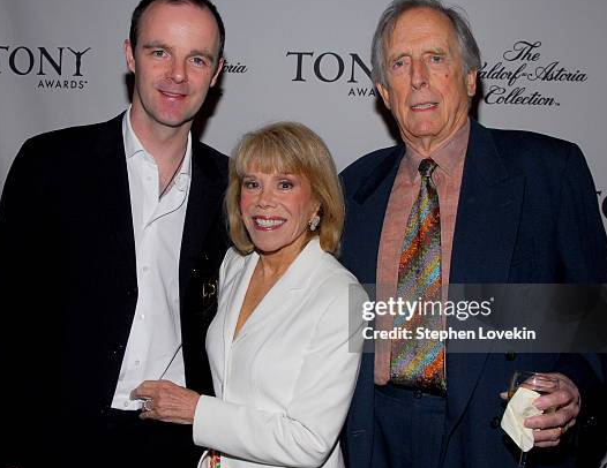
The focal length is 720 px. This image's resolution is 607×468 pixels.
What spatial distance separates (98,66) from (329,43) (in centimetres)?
119

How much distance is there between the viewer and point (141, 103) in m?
2.56

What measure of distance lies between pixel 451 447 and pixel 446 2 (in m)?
2.23

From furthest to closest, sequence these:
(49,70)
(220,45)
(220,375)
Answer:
1. (49,70)
2. (220,45)
3. (220,375)

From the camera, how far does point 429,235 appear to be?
231cm

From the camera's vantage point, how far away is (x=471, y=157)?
236cm

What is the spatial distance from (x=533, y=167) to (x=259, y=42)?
180cm

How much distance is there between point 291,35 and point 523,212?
1.80 metres

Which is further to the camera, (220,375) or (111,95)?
(111,95)

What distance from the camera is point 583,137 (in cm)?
356

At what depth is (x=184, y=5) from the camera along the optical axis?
254 cm

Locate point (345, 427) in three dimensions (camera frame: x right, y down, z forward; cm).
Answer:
(14, 65, 243)

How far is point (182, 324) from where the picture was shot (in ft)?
8.21

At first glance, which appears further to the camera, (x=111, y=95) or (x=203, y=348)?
(x=111, y=95)

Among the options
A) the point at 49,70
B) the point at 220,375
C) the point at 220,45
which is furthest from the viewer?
the point at 49,70

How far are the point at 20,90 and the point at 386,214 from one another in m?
2.19

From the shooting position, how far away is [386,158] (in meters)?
2.67

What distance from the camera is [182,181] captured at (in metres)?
2.61

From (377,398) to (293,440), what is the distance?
15.8 inches

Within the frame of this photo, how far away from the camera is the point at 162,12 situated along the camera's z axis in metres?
2.53

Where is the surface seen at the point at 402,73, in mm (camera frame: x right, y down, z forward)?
(333, -543, 2428)

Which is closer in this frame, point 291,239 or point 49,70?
point 291,239

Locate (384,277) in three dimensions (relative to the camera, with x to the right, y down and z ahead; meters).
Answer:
(0.27, 0.14, 2.40)
